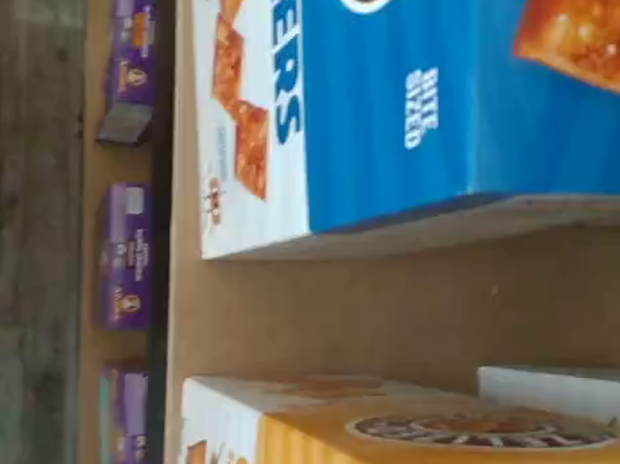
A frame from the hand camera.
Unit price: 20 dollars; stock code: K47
How far do you reckon the wooden board at (x=408, y=314) is from the spot at (x=378, y=175)? Roughly is fine.
approx 20 cm
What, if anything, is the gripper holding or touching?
Nothing that is visible.
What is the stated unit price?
The stated unit price is 20 dollars.
How far is the wooden board at (x=408, y=314) from me, looking through this camera? Roughly is fine.
Maybe 35 cm.
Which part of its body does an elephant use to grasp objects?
An elephant uses its trunk to grasp objects.
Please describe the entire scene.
The image is turned on its side and shows a large blue and white box beside a yellow-orange and white box on a tan shelf. Several purple boxes rest on another shelf toward the left. A greyish-brown floor is visible along the left edge.
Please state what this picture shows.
The picture shows a sideways view of packaged food boxes arranged on tan shelves.
